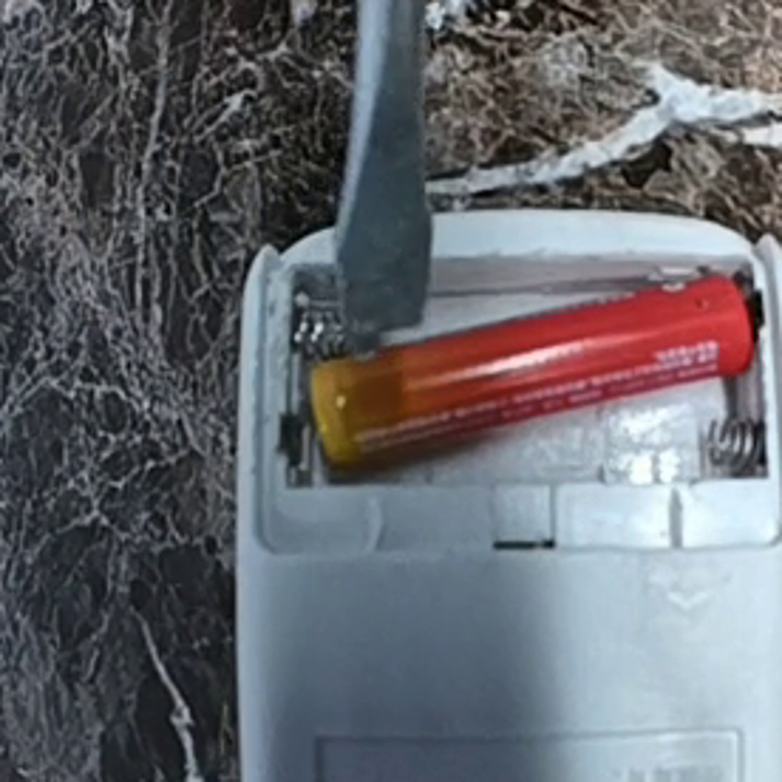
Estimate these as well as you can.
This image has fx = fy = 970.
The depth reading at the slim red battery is 0.089 m.
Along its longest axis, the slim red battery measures 0.043 m.
